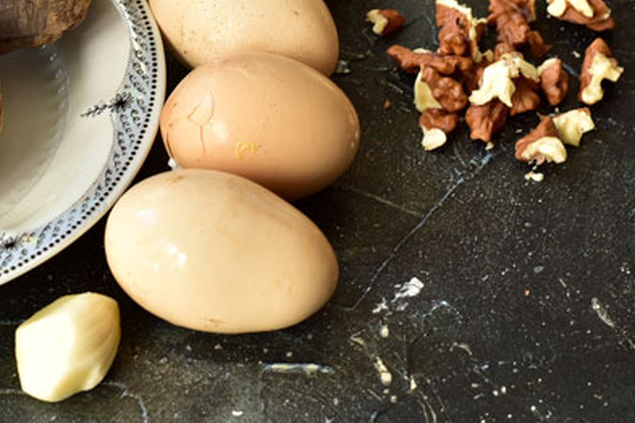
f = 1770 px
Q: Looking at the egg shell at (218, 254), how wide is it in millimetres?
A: 39mm
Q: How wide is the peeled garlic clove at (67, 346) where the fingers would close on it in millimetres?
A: 23mm
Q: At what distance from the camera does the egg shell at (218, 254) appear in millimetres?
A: 427mm
